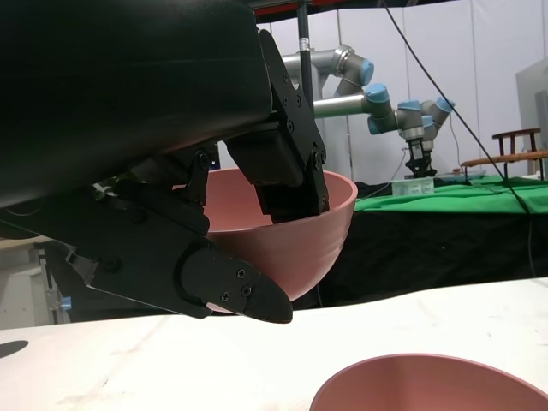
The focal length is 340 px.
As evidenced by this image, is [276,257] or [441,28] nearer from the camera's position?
[276,257]

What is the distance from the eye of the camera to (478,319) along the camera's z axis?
0.389 metres

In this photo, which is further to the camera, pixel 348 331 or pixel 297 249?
pixel 348 331

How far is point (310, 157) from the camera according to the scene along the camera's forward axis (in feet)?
0.460

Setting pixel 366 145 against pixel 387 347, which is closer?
pixel 387 347

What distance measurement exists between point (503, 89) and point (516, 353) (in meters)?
2.180

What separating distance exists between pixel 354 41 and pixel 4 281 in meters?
2.184

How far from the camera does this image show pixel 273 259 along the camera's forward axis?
0.138 metres

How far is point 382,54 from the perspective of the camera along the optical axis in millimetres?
2010

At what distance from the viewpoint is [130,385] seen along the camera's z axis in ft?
1.096

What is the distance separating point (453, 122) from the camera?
1.896 metres

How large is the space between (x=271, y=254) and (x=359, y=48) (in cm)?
215.6

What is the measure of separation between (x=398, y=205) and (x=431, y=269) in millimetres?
169

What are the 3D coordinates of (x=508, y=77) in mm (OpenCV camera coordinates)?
(1361, -759, 1991)

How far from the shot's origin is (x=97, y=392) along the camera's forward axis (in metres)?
0.328

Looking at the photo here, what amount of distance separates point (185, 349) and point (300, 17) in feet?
2.535

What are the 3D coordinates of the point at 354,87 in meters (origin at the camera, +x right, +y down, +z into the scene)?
(0.378, -0.591, 1.700)

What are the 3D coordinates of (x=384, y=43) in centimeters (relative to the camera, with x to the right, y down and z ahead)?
(62.6, -96.5, 200.5)

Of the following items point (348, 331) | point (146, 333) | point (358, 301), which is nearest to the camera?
point (348, 331)

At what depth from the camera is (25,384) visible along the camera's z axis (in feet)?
1.194

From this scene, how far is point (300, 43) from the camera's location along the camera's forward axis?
2.663 ft

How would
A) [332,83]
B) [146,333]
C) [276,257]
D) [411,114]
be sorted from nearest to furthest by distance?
[276,257] → [146,333] → [411,114] → [332,83]

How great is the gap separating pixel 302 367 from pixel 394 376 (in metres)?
0.136
